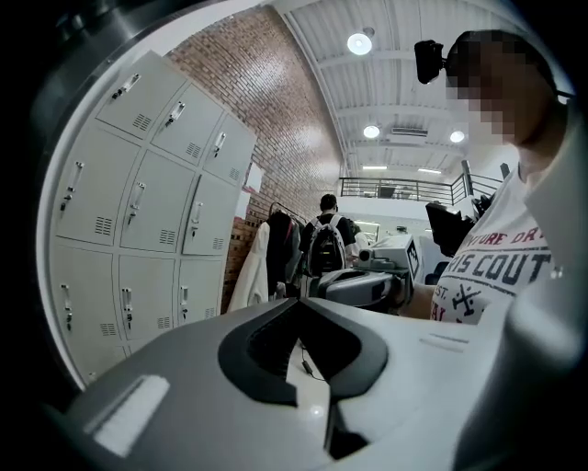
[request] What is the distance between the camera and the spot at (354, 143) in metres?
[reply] Roughly 4.92 metres from the viewpoint.
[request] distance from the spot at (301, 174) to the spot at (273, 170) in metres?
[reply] Around 0.84 metres, point to point.
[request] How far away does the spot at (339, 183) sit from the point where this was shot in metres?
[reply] Roughly 4.98 metres from the viewpoint.
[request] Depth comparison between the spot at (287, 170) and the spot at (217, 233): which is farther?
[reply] It's the spot at (287, 170).
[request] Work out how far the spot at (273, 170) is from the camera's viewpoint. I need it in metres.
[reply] Approximately 1.77 metres.
